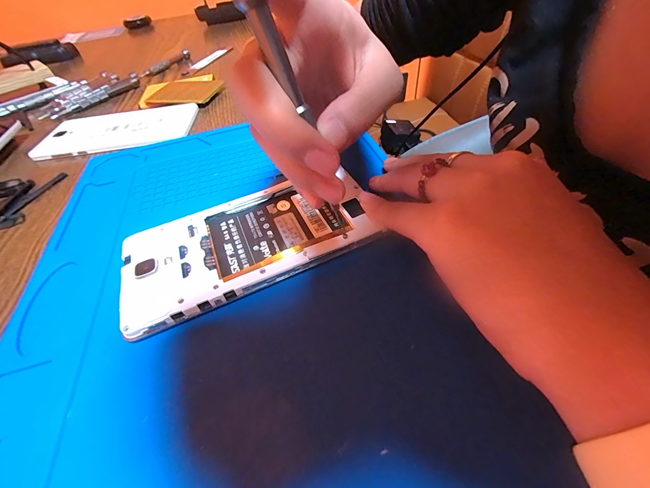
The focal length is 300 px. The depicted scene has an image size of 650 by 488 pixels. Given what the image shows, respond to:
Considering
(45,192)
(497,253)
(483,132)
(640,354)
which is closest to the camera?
(640,354)

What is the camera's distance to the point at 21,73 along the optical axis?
0.441 metres

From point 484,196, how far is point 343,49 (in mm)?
87

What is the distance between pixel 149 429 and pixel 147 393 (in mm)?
14

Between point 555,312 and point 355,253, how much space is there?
3.48 inches

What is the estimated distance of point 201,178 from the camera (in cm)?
22.5

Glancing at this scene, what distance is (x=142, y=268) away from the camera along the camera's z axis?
15.3cm

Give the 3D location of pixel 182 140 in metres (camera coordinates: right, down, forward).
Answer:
(-0.128, -0.093, 0.267)

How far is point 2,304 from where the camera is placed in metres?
0.162

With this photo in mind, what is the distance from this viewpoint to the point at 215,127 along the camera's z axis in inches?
11.35

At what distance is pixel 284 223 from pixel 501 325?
11.9cm

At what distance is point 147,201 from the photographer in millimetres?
211

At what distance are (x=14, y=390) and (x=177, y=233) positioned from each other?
0.310 feet

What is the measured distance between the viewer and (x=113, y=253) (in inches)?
6.98

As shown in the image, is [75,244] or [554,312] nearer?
[554,312]

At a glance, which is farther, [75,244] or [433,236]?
[75,244]

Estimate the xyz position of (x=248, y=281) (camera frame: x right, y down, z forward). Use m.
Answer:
(-0.037, 0.018, 0.144)

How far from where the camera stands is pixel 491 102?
0.700 ft

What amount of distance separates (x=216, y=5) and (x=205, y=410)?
2.557 ft

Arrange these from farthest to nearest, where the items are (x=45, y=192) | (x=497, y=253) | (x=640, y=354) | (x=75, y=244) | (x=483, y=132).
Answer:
(x=483, y=132)
(x=45, y=192)
(x=75, y=244)
(x=497, y=253)
(x=640, y=354)

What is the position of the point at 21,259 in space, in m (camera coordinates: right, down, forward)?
(-0.190, 0.009, 0.186)

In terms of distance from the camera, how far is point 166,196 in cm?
21.3

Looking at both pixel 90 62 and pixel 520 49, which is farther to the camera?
pixel 90 62
